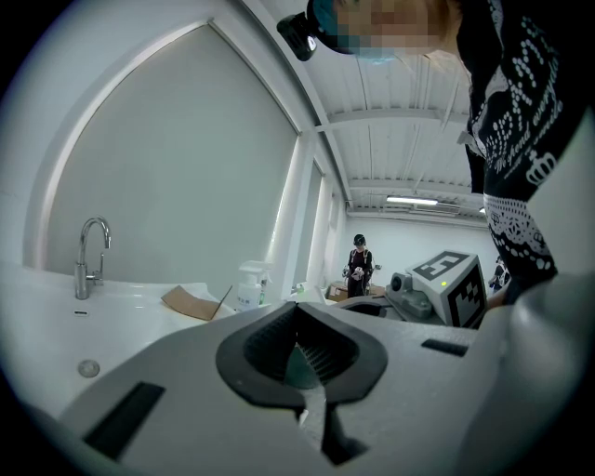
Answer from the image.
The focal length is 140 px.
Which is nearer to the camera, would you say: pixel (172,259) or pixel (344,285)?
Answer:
pixel (172,259)
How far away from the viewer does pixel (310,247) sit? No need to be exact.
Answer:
about 2.3 meters
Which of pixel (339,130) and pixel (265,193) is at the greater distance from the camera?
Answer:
pixel (339,130)
